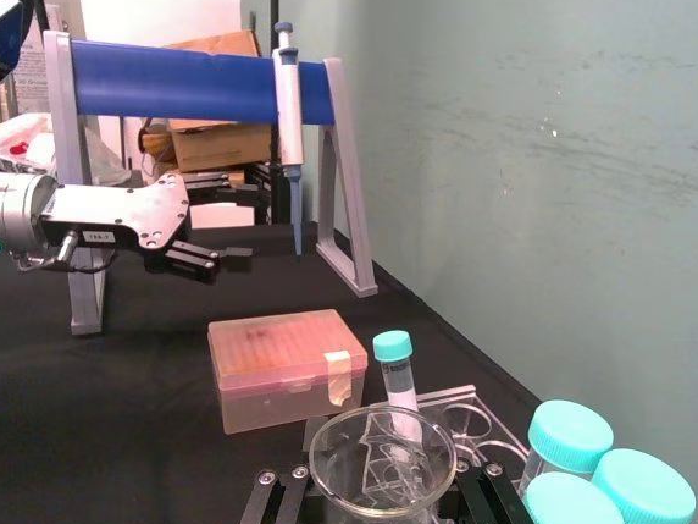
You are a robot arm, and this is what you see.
Could you work out the distance between the spot at (83, 454) and the spot at (256, 6)? In millimetres, please.
2280 mm
Could you work out the distance between the spot at (498, 130) and the spot at (66, 433)? In millimetres, please.
766 mm
Could you work out the distance between the spot at (363, 244) and the spot at (675, 422)? In millimetres, please.
462 mm
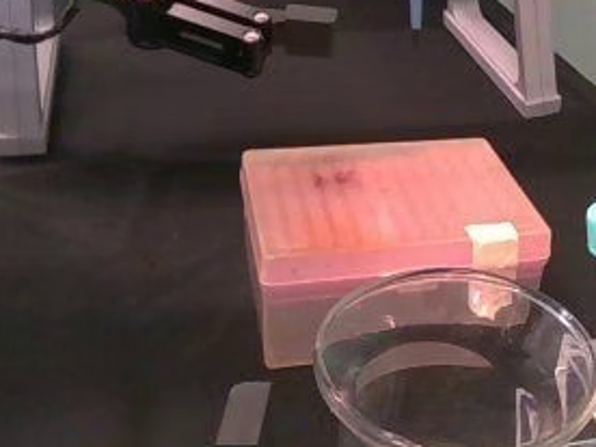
Could you work out the distance between the spot at (115, 83) and the spot at (251, 320)? In millimetres, please.
248 mm
Could you work out the distance between the spot at (273, 85) and the spot at (68, 318)? In millimetres, please.
242 mm
Could you work out the distance between the spot at (264, 305) and the spot at (556, 260)? In millimetres, please.
158 mm
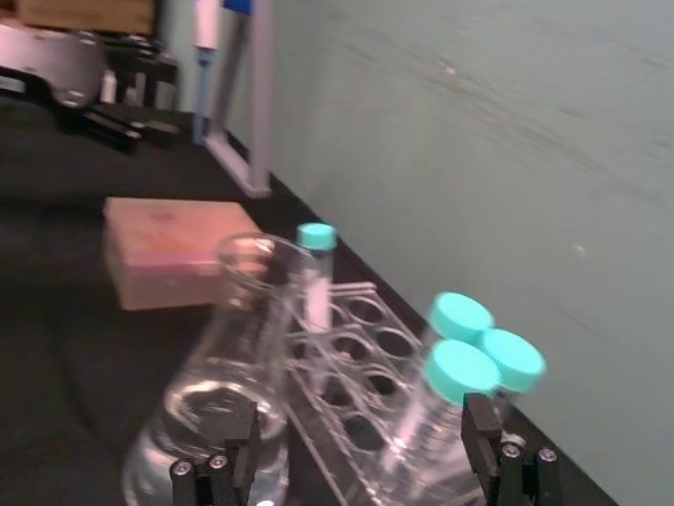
Could you work out the distance between the spot at (479, 205) and the spot at (48, 213)? In millimetres, please.
582 mm
Could you work out the distance between the spot at (157, 402) and the spot at (282, 256)? In millimetres, please.
153 mm
Could you work out the distance between the spot at (383, 453) and the spot at (260, 213)? In millimetres, please.
374 mm
